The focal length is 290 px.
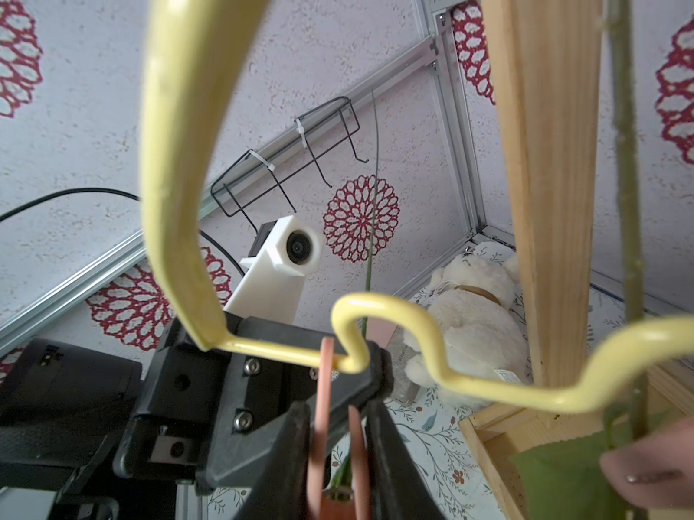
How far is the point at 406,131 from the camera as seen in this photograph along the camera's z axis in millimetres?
541

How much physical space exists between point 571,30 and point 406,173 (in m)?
0.447

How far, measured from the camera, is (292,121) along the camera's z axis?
17.70 inches

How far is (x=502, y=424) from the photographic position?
1.228 feet

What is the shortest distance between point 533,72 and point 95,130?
0.467m

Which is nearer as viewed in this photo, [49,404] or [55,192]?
[49,404]

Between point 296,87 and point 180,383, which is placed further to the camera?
point 296,87

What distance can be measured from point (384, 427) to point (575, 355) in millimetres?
301

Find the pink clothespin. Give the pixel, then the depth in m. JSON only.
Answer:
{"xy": [323, 382], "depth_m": 0.088}

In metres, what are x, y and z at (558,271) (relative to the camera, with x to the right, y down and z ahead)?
(0.157, 0.008, 0.222)

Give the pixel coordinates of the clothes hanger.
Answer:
(176, 180)

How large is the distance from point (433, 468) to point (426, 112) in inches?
21.26

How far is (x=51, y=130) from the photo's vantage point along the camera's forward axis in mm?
338

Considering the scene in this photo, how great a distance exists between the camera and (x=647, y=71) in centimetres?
31.1

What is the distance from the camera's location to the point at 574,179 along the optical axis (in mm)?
183

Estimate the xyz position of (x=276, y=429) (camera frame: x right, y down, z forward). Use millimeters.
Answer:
(-27, 60, 111)

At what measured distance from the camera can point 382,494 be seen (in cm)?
7.0

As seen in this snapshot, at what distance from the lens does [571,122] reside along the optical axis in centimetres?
16.3

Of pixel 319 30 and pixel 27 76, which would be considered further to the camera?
pixel 319 30
